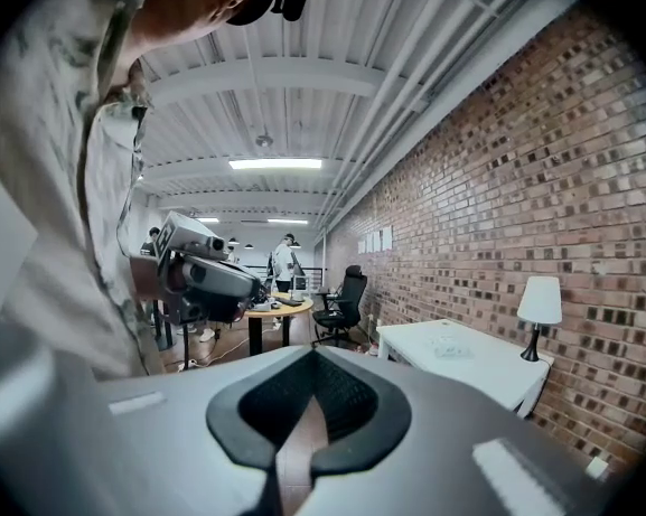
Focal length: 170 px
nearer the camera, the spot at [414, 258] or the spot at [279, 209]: The spot at [414, 258].
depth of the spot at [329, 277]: 540 cm.
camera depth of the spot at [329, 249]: 506 cm.
